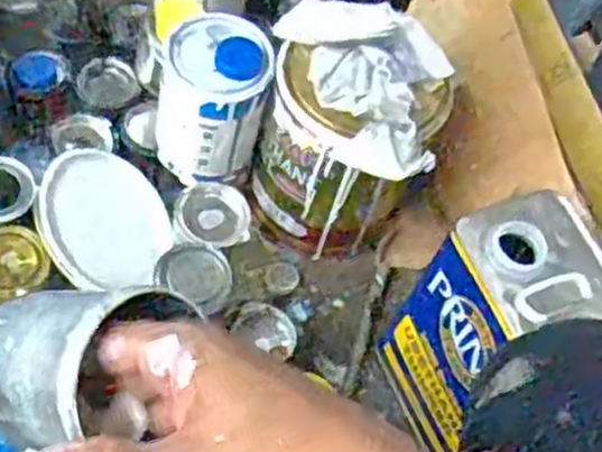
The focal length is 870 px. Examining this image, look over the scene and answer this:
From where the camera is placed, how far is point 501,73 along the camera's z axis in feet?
2.966

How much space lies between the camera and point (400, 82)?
2.568ft

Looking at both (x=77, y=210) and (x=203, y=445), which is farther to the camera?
(x=77, y=210)

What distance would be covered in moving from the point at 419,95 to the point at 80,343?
54.5 centimetres

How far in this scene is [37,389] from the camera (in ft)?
1.102

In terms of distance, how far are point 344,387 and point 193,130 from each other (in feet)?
0.973

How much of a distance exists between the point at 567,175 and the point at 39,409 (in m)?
0.621

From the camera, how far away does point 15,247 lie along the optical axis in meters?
0.745

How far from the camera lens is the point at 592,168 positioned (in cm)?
80.7

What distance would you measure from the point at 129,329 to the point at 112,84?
64.8 cm

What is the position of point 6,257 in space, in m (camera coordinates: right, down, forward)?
(-0.259, 0.027, 0.742)

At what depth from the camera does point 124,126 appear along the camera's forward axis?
3.027ft

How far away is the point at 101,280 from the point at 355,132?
0.265m

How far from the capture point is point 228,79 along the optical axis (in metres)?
0.802

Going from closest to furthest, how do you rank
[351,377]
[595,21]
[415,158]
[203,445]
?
[203,445] < [415,158] < [351,377] < [595,21]

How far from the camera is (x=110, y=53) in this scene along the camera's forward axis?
3.108ft

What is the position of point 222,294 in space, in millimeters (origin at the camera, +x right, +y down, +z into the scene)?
(-71, 61, 774)

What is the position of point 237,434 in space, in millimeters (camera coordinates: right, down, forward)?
(-21, 70, 287)

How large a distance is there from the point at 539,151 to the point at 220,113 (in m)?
0.309

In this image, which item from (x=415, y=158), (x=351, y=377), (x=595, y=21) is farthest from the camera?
(x=595, y=21)

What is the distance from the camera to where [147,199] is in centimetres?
86.2

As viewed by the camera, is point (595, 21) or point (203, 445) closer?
point (203, 445)
